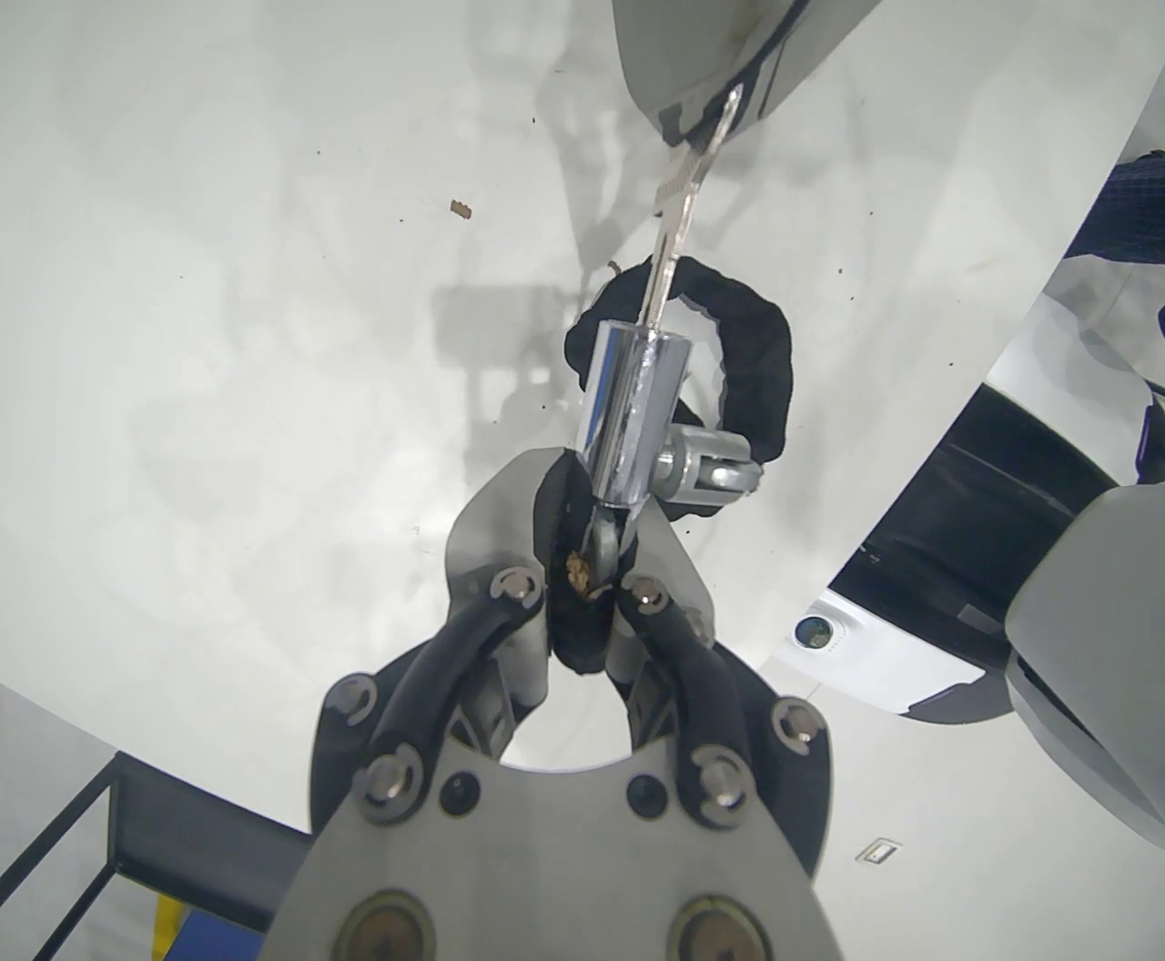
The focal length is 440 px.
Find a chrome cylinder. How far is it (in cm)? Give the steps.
Location: (637, 365)
Opposite edges: (606, 505), (647, 327)
Size in pixels = √((647 - 606)² + (505 - 327)²) = 183 px
Real size ≈ 3.5 cm
Depth = focal length × real size / size in pixels = 440 × 3.5 / 183 = 8.4 cm
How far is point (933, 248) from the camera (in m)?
0.21
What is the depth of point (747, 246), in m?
0.21
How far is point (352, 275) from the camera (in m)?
0.22
